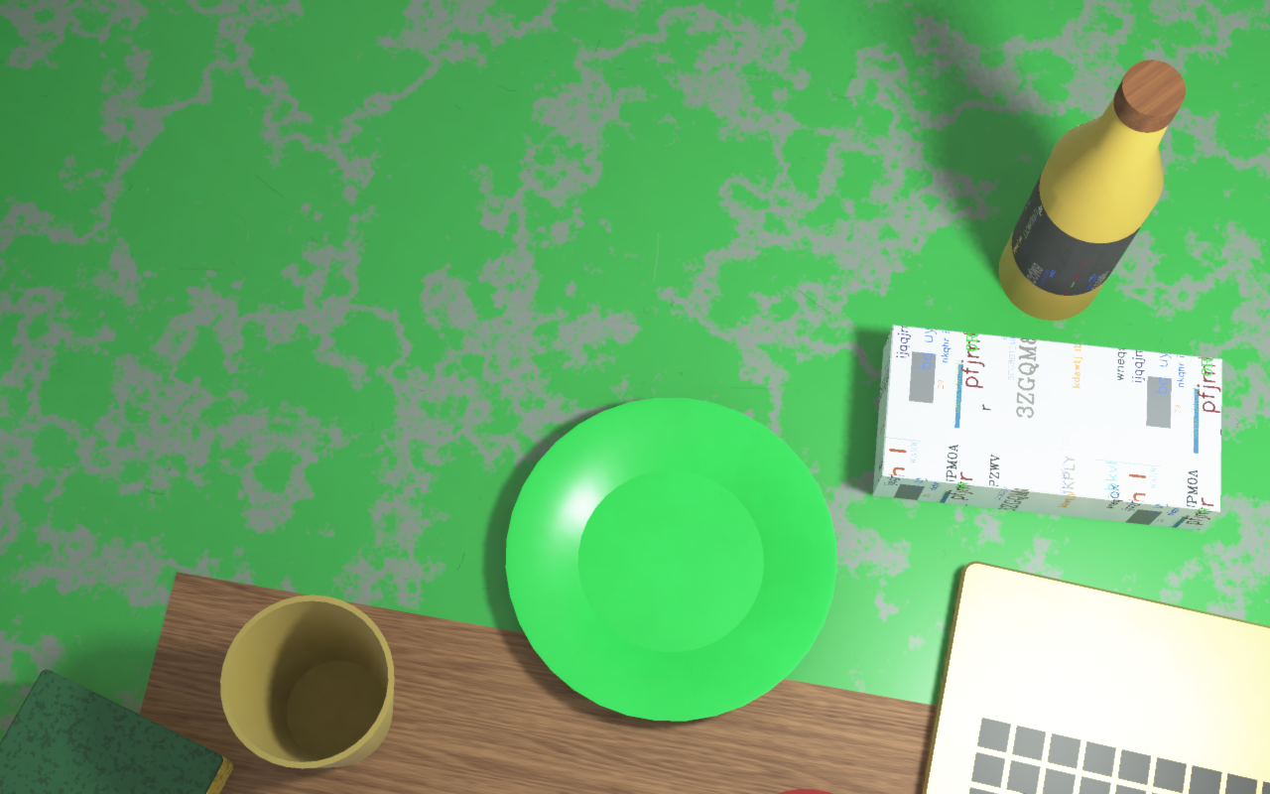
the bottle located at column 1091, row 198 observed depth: 0.94 meters.
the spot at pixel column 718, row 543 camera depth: 1.04 meters.
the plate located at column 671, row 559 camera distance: 1.04 meters.
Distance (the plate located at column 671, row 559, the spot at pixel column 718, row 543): 0.03 meters.
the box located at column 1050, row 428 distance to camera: 1.02 meters.
